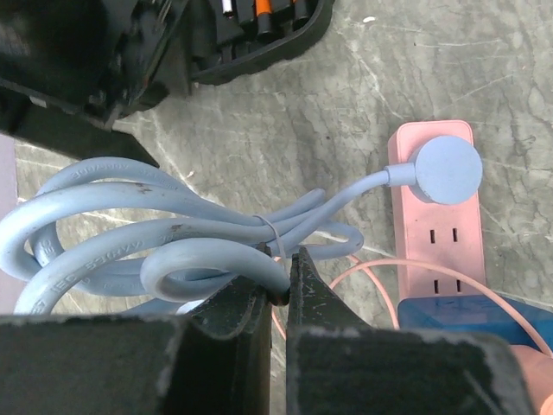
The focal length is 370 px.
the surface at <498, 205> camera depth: 21.6 cm
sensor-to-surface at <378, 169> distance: 25.1 cm
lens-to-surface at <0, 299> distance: 42.2 cm
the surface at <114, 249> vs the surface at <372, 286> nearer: The surface at <114, 249>
